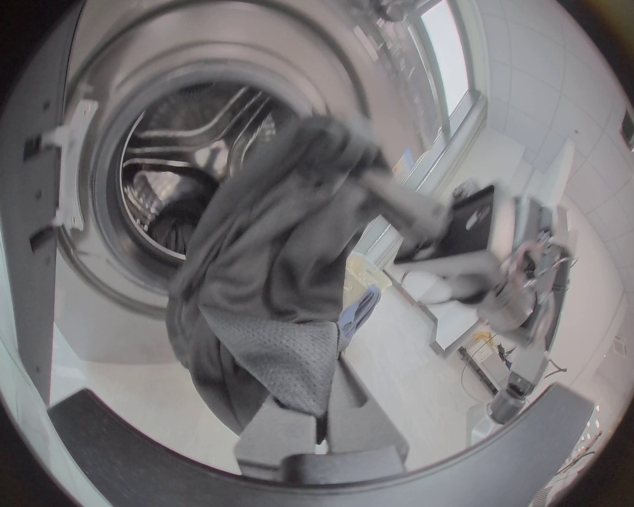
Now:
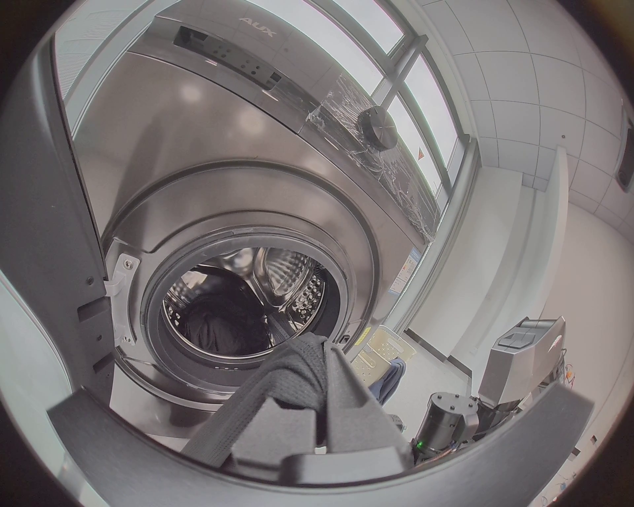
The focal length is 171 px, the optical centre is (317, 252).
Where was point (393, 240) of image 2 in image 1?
[390, 127]
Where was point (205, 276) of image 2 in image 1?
[177, 180]
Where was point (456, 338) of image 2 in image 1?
[428, 285]
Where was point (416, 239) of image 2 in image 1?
[413, 141]
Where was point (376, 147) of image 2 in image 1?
[382, 17]
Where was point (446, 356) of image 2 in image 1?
[416, 301]
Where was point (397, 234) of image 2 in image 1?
[395, 122]
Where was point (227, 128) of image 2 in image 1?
out of view
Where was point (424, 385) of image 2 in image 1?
[393, 322]
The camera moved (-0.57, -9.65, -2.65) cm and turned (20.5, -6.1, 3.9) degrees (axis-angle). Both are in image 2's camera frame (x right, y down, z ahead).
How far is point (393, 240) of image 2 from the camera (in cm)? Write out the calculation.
Same point in image 1: (390, 127)
Lens distortion: too large to triangulate
Depth: about 29.1 cm
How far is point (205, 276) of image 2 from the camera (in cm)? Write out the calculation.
Same point in image 1: (177, 180)
Lens distortion: too large to triangulate
Depth: about 44.0 cm
